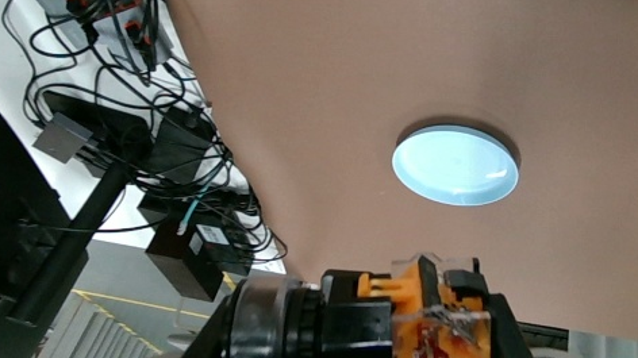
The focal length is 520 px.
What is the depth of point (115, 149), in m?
0.904
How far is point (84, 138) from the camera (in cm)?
87.7
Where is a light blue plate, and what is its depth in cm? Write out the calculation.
Position in the image: (452, 164)
Endpoints: (392, 165), (515, 165)
Apparent size = 515 - 392 = 123 px
Physical size ≈ 18.0 cm
Distance = focal length × physical size / apparent size = 520 × 18.0 / 123 = 76.1 cm
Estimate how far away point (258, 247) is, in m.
1.093
